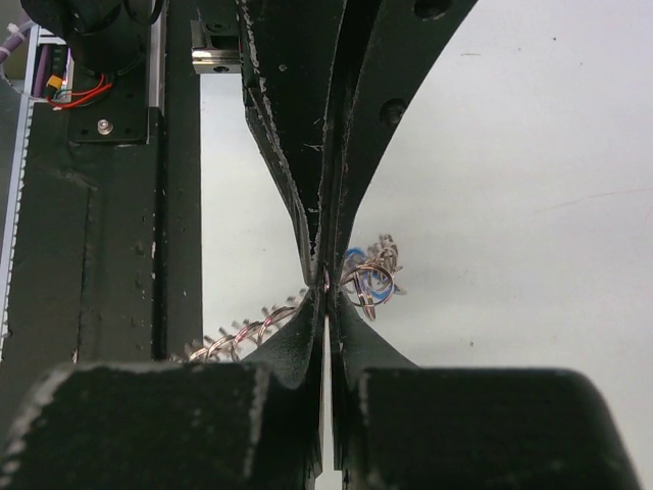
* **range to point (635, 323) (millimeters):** 402
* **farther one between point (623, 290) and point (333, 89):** point (623, 290)
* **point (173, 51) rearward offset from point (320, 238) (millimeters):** 283
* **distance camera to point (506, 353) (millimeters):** 378
